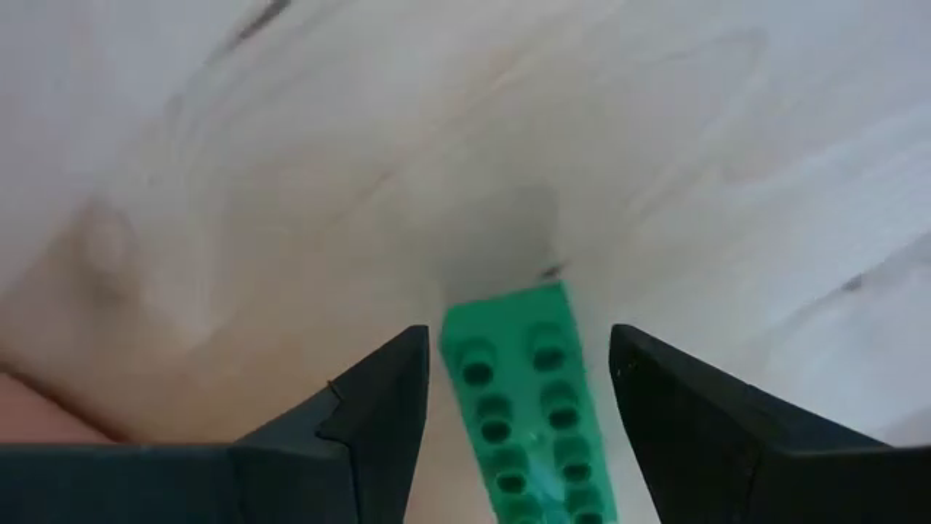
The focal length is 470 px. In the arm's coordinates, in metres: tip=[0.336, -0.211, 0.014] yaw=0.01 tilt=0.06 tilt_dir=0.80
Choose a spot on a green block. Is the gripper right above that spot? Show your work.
Green block: at (527, 393)
Spot straight below the gripper: (494, 280)
Gap right in the picture ~ 0.007 m
Gap up in the picture ~ -0.024 m
Picture right, in the arm's axes = (cos(yaw), sin(yaw)) = (cos(0.01), sin(0.01)) = (1.000, 0.010)
Picture up, in the arm's axes = (-sin(yaw), cos(yaw)) = (-0.010, 1.000)
Move = gap right * picture right + gap up * picture up = 0.007 * (1.000, 0.010) + (-0.024) * (-0.010, 1.000) = (0.007, -0.024) m
New position = tip + move = (0.336, -0.211) + (0.007, -0.024) = (0.343, -0.235) m
Distance to move = sqrt(0.007**2 + (-0.024)**2) = 0.025 m
Lined up (within 0.02 m)? 0.025 >= 0.02, so no
